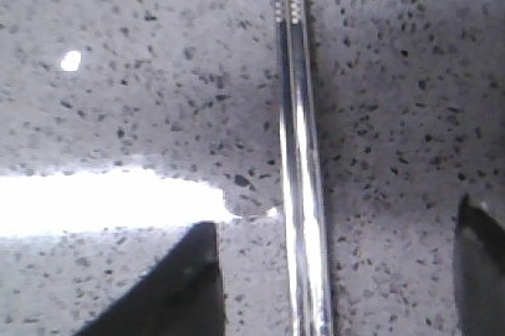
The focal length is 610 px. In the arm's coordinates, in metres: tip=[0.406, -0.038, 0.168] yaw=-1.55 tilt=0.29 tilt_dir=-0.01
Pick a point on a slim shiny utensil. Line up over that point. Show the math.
Slim shiny utensil: pixel (304, 212)
Going straight down, the gripper lands at: (338, 191)
Offset right in the picture ≈ -0.010 m
Offset up in the picture ≈ -0.006 m
Picture right, in the arm's axes = (cos(yaw), sin(yaw)) = (cos(-1.55), sin(-1.55)) = (0.021, -1.000)
Picture up, in the arm's axes = (-sin(yaw), cos(yaw)) = (1.000, 0.021)
Move = offset right × picture right + offset up × picture up = -0.010 × (0.021, -1.000) + (-0.006) × (1.000, 0.021) = (-0.006, 0.010) m
New position = tip + move = (0.406, -0.038) + (-0.006, 0.010) = (0.400, -0.028) m
Length of the move = √((-0.006)² + 0.010²) = 0.012 m
Already lined up (within 0.02 m)? 0.012 < 0.02, so yes
